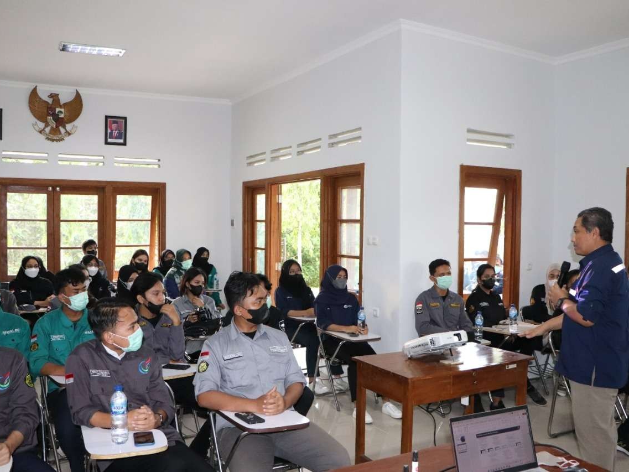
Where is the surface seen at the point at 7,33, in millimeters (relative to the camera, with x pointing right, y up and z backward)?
(-3350, 2209, -5989)

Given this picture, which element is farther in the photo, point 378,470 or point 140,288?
point 140,288

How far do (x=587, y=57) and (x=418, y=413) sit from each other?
440 cm

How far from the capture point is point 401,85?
18.1ft

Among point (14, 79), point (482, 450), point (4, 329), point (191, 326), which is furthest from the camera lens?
point (14, 79)

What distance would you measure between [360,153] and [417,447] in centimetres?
317

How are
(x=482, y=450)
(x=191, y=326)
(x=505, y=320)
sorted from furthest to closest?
(x=505, y=320) → (x=191, y=326) → (x=482, y=450)

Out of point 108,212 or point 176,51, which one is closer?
point 176,51

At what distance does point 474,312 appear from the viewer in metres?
5.68

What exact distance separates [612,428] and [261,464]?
2.05m

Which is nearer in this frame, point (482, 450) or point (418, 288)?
point (482, 450)

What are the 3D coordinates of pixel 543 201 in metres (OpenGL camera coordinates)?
(2.72, 0.41, -6.68)

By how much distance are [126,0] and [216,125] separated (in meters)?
4.26

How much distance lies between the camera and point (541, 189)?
6651 mm

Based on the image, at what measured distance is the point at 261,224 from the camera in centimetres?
863

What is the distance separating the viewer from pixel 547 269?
264 inches

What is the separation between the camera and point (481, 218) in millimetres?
6473

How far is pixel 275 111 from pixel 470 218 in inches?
126

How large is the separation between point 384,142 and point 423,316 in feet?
5.96

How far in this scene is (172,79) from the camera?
7.98 metres

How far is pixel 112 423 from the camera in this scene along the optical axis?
2508mm

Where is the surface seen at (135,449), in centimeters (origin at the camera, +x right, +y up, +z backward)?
(-75, -89, -230)

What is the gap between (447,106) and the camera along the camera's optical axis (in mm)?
5831
